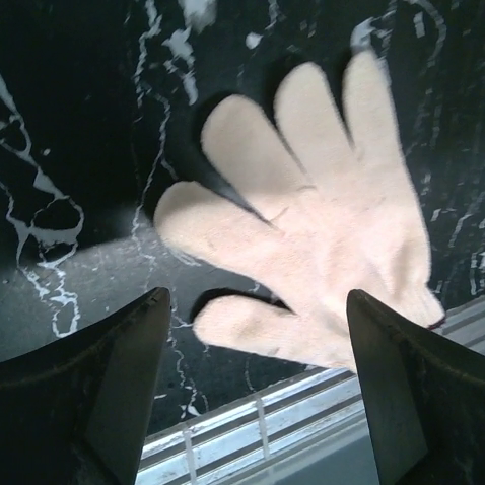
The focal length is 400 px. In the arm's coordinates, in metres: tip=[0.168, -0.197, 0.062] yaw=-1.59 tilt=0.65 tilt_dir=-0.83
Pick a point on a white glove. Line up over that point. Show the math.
White glove: pixel (334, 197)
Going straight down, the gripper lands at: (212, 251)
Gap right in the picture ≈ 0.067 m
Gap up in the picture ≈ 0.016 m
Picture right, in the arm's axes = (cos(yaw), sin(yaw)) = (cos(-1.59), sin(-1.59)) = (-0.019, -1.000)
Picture up, in the arm's axes = (-sin(yaw), cos(yaw)) = (1.000, -0.019)
Move = gap right * picture right + gap up * picture up = 0.067 * (-0.019, -1.000) + 0.016 * (1.000, -0.019) = (0.015, -0.067) m
New position = tip + move = (0.168, -0.197) + (0.015, -0.067) = (0.183, -0.264) m
Distance to move = sqrt(0.015^2 + (-0.067)^2) = 0.069 m
Lined up already (within 0.02 m)? 0.069 >= 0.02, so no
